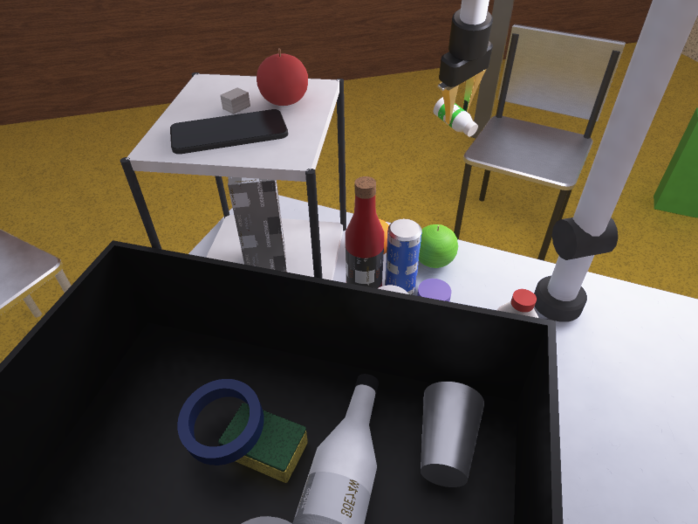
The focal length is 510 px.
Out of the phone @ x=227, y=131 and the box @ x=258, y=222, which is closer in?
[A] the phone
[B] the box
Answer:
A
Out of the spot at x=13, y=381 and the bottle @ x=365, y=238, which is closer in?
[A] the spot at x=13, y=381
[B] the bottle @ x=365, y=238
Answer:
A
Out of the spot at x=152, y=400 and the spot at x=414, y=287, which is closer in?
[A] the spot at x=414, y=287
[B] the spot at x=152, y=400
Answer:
B
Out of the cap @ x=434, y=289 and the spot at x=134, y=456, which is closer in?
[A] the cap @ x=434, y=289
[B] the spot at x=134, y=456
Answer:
B
